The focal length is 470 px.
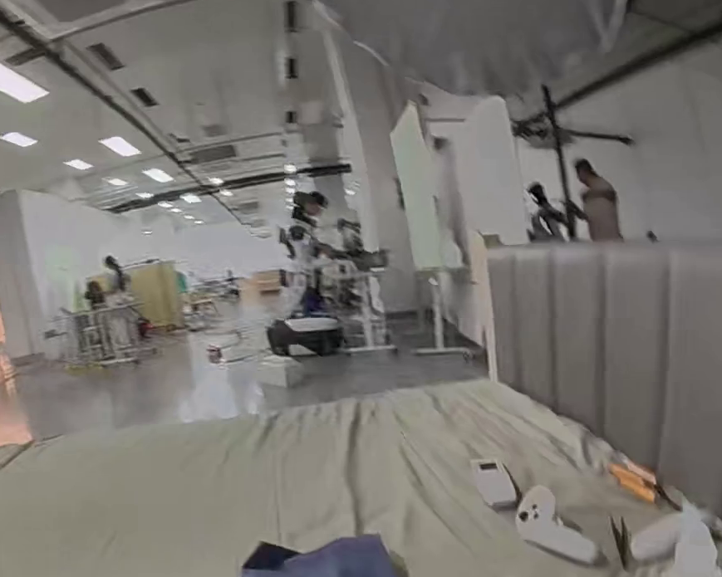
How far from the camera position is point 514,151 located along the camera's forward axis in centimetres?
274.8

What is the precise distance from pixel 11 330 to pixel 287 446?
7.182 meters

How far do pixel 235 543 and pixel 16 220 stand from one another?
293.04 inches

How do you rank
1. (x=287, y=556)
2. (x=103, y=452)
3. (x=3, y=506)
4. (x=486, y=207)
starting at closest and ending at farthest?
(x=287, y=556) → (x=3, y=506) → (x=103, y=452) → (x=486, y=207)

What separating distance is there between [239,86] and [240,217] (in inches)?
92.18

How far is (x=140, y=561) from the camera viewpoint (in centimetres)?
48.9

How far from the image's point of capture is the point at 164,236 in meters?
7.180

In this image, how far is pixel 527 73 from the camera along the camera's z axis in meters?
1.228

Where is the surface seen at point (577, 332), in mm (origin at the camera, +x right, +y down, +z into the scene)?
(422, 59, 881)

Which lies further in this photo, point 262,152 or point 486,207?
point 262,152

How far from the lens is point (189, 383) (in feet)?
12.477

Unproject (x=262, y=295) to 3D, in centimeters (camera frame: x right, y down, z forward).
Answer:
(-144.9, 8.7, 701.4)

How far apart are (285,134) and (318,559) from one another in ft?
25.792

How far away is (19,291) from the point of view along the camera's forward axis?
592.2 cm

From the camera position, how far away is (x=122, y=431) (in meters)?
1.059

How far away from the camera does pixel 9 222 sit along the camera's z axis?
5899mm

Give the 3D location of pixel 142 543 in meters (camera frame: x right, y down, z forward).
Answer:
(-0.294, 0.351, 0.535)

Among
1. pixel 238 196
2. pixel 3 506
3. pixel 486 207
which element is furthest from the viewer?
pixel 238 196

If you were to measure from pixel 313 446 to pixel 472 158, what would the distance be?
3117 mm

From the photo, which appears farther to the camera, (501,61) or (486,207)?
(486,207)

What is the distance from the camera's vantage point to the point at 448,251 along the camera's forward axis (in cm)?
408.8

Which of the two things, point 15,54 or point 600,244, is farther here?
point 15,54

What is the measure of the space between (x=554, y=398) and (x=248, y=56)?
26.122 ft
